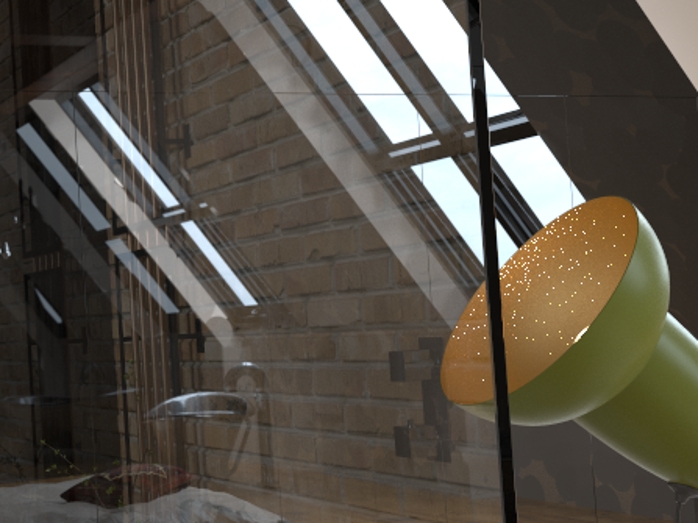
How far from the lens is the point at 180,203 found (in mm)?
1181

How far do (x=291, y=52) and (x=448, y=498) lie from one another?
13.5 inches

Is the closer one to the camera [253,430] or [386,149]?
[386,149]

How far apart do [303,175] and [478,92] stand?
22 centimetres

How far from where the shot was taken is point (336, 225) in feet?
3.07

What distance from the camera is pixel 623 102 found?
5615 mm

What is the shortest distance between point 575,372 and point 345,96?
9.2 inches

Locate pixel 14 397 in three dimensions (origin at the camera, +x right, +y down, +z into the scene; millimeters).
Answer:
(-414, 169, 1692)

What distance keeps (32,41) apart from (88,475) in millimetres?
502

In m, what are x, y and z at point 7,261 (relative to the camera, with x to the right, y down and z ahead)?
(-0.43, 0.00, 1.70)

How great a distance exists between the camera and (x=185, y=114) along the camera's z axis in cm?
116

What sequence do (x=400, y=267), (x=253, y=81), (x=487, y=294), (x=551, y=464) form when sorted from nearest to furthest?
(x=487, y=294) → (x=400, y=267) → (x=253, y=81) → (x=551, y=464)

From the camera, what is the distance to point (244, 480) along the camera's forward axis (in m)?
1.09

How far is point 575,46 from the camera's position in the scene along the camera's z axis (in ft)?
18.1

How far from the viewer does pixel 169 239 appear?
3.96ft

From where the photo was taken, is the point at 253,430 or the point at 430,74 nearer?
the point at 430,74

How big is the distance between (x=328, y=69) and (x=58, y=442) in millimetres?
750

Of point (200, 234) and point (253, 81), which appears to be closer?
point (253, 81)

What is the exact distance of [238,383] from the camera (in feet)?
3.57

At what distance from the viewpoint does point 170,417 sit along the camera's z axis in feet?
4.01

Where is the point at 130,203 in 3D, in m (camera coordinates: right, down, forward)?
(-0.21, -0.05, 1.29)

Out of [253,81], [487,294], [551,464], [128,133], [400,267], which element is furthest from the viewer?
[551,464]

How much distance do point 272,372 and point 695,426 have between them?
30 centimetres
